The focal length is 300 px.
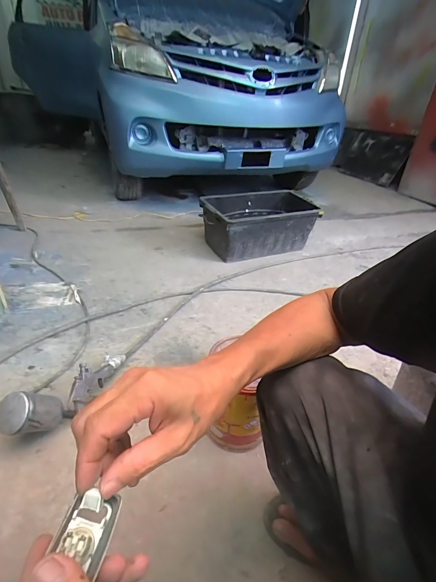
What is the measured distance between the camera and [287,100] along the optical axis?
1460mm

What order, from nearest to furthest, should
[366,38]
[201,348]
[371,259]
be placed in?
[201,348], [371,259], [366,38]

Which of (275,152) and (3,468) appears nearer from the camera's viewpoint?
(3,468)

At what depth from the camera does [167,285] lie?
1.254m

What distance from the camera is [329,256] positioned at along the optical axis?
1526 millimetres

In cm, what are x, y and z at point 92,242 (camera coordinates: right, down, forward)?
(-61.7, -23.7, 147.7)

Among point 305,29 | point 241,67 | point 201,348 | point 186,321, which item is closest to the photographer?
point 201,348

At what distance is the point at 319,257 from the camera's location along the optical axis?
1.528 metres

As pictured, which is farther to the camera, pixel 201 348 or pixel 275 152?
pixel 275 152

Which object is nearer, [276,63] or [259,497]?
[259,497]

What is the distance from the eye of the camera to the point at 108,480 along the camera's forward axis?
208 millimetres

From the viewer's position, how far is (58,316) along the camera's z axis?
1.017 meters

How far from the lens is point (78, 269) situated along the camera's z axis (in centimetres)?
127.4

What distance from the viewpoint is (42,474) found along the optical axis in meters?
0.616

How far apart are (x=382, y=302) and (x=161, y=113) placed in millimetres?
1401

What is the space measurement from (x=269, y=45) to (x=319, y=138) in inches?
21.34

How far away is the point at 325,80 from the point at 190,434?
1.872 metres

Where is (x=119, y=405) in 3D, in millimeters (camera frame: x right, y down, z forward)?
(-69, 80, 211)

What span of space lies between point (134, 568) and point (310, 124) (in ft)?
6.168

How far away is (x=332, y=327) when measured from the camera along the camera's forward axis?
0.368 m

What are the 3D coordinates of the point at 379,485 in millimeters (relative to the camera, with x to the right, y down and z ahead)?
(160, 192, 298)

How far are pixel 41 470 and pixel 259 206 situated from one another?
1.331 meters

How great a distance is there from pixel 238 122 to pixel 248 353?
1.395m
